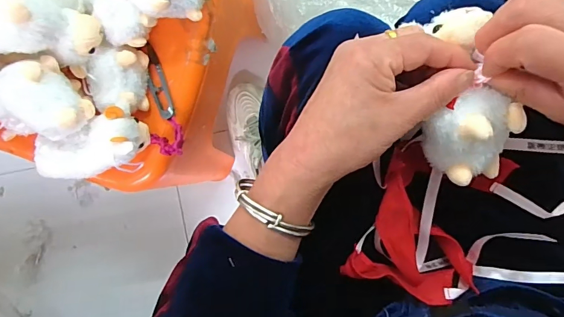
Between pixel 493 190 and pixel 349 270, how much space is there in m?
0.138

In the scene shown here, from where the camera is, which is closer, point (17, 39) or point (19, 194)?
point (17, 39)

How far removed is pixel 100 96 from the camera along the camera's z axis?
16.98 inches

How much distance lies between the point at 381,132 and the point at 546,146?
0.497 ft

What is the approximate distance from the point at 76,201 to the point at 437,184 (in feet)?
2.462

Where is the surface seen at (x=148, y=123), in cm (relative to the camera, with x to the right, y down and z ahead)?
(-16.3, -4.4, 47.2)

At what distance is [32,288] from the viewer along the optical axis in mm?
853

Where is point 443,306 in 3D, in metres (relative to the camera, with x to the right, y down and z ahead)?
(0.136, 0.124, 0.339)

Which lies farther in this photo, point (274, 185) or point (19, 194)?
point (19, 194)

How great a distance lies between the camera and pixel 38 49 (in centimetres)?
38.3

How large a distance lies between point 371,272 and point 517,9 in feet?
0.736

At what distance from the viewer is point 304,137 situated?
0.856 ft

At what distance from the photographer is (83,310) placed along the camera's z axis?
88.6 centimetres

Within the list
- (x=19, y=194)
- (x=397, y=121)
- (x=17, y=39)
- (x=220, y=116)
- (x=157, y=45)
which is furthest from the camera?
(x=19, y=194)

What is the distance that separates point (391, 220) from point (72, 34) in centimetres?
36.2

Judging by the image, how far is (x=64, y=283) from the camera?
869 mm

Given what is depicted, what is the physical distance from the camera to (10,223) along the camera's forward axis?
33.73 inches

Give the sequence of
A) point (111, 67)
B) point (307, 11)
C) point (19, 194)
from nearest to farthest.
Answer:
point (111, 67), point (307, 11), point (19, 194)

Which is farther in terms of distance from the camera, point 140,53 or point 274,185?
point 140,53

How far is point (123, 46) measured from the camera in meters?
0.428

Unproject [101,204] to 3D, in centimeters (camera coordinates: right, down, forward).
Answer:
(-38.9, 9.6, 84.2)

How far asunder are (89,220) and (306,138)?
744mm

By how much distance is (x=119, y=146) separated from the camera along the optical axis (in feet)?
1.345
